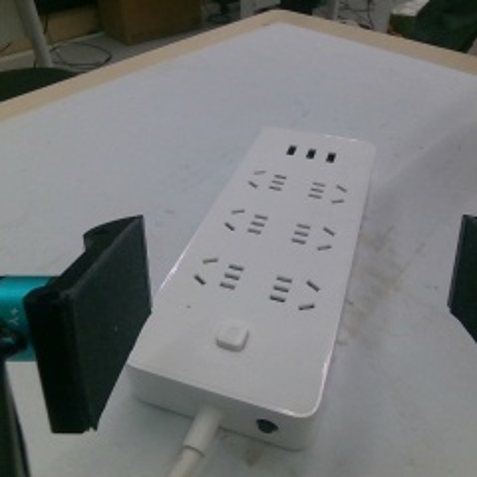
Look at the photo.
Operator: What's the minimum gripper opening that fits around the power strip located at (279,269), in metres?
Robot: 0.085 metres
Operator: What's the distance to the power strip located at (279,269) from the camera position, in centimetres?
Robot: 21.9 centimetres
